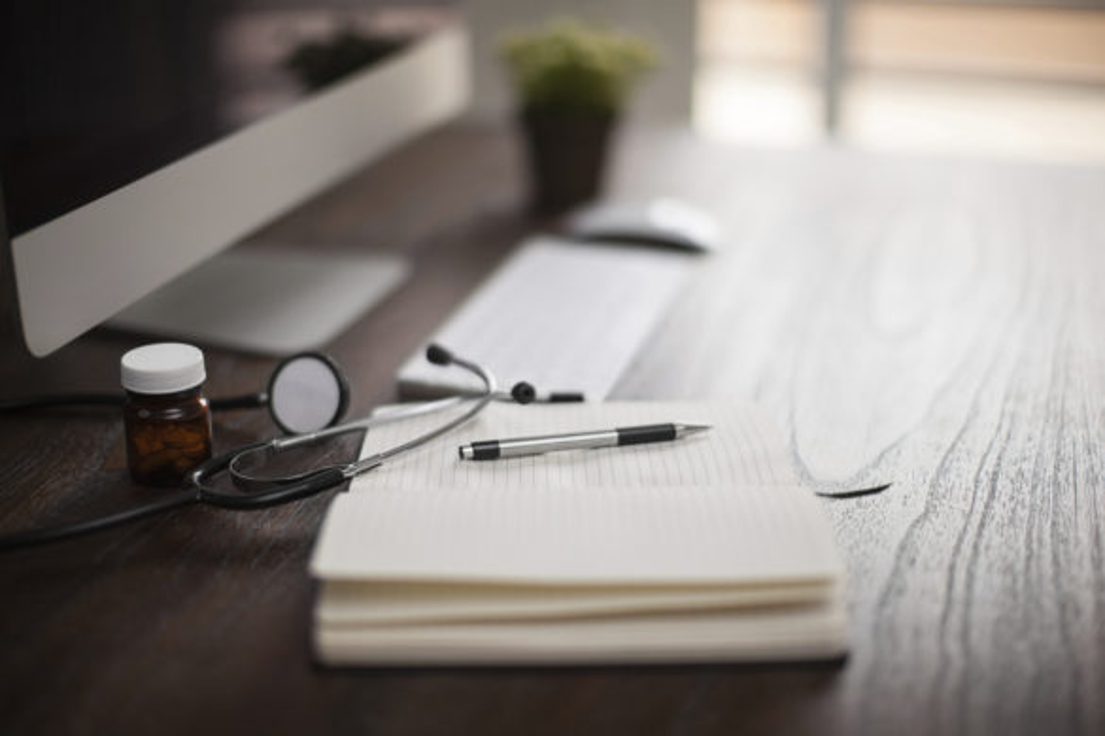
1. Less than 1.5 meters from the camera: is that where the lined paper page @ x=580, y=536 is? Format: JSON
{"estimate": true}
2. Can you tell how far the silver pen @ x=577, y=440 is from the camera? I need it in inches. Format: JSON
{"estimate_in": 37.8}
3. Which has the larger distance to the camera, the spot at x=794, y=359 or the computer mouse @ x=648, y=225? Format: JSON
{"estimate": "computer mouse @ x=648, y=225"}
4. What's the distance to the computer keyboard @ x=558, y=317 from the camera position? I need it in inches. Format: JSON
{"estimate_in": 45.7}
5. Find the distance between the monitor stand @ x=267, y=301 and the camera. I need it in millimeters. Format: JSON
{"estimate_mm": 1181}
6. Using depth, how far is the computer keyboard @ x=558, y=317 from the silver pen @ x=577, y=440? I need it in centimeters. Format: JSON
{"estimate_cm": 21.3}
